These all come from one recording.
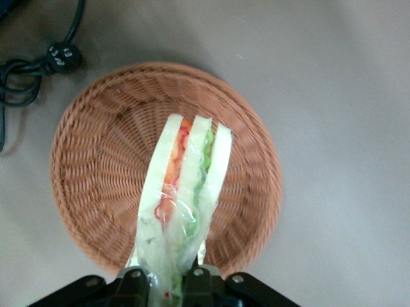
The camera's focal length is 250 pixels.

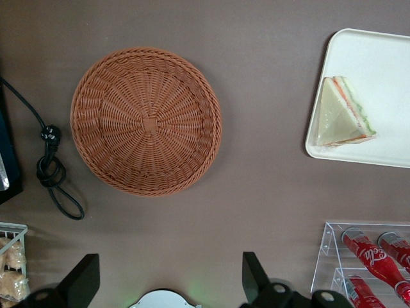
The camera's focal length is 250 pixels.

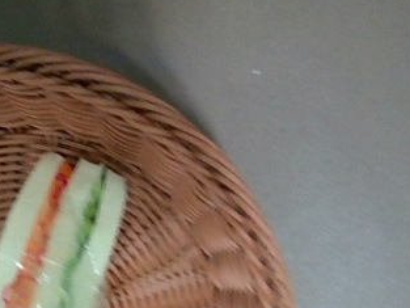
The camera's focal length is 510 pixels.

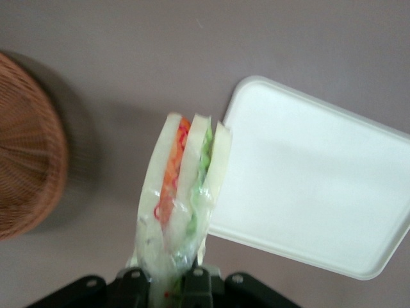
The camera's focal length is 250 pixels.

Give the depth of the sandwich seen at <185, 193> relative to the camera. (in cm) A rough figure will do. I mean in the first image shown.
Approx. 14 centimetres.
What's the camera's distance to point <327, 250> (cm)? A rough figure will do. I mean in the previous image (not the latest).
Approx. 28 centimetres.
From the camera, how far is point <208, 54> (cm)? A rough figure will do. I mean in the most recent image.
Approx. 36 centimetres.
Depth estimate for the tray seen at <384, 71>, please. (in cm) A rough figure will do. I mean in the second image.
Approx. 51 centimetres.
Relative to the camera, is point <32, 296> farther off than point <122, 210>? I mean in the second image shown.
No.
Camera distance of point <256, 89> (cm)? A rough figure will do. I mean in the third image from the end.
Approx. 52 centimetres.
